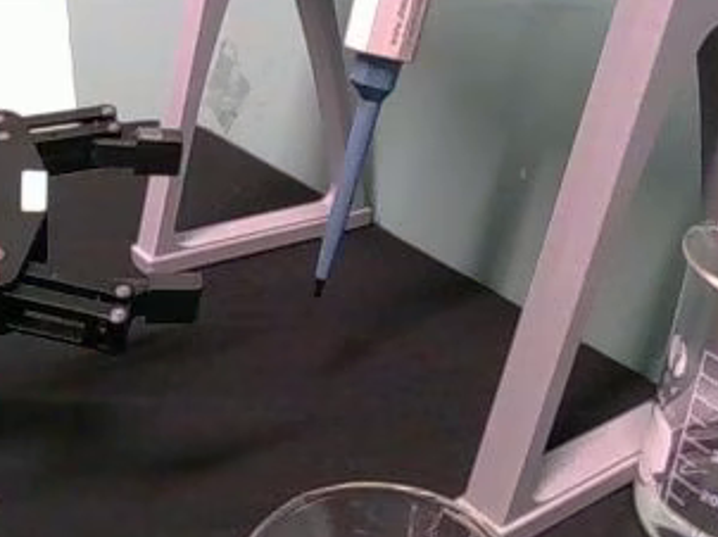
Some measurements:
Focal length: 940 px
(1) how far away is the spot at (15, 136) from the camera in this shot
Answer in a sentence.
Solution: Measured from the camera, the spot at (15, 136) is 33.7 centimetres away.
(2) How far from the spot at (22, 262) is the spot at (524, 253)? Answer in a sentence.
Solution: The 3D distance between the spot at (524, 253) and the spot at (22, 262) comes to 31.2 centimetres.
(3) Pick the farther one: the spot at (22, 262) or the spot at (43, 359). Answer in a sentence.
Solution: Looking at the spot at (22, 262) and the spot at (43, 359), the one further back is the spot at (43, 359).
(4) Which is at less depth: the spot at (688, 51) or the spot at (524, 253)? Answer in a sentence.
Solution: Between the spot at (688, 51) and the spot at (524, 253), the one more in the foreground is the spot at (688, 51).
(5) How far is the spot at (274, 17) from where the picture was taken? Answer in a sentence.
Solution: The z-distance from the camera to the spot at (274, 17) is 69.9 centimetres.
(6) Length of the straight line joining the spot at (274, 17) and the spot at (162, 234)? Answer in a sentence.
Solution: The direct distance between the spot at (274, 17) and the spot at (162, 234) works out to 23.4 centimetres.
(7) Work out how far the spot at (162, 234) is from the camera's viewpoint. Answer in a sentence.
Solution: In camera coordinates, the spot at (162, 234) has a depth of 54.3 centimetres.
(8) Could you work out the distance between the spot at (43, 359) and the spot at (688, 51)? Answer in a sentence.
Solution: A string stretched from the spot at (43, 359) to the spot at (688, 51) would measure 32.5 centimetres.
